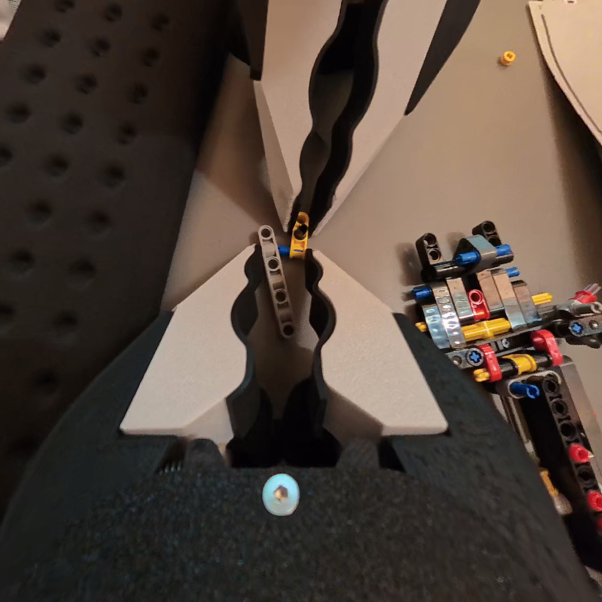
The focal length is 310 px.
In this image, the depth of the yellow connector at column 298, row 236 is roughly 14.9 centimeters.
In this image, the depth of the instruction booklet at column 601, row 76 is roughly 20.4 centimeters.
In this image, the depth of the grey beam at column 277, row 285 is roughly 14.9 centimeters.
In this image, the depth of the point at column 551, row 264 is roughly 17.7 centimeters.
